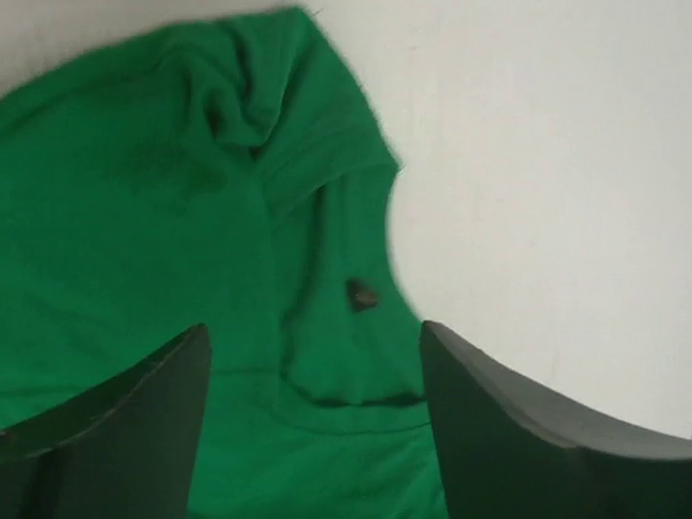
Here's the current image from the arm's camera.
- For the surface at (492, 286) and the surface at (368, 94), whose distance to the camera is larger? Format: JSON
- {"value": "surface at (492, 286)"}
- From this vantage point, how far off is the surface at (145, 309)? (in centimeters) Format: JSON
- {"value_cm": 24}
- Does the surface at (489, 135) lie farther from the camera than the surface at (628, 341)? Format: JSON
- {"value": false}
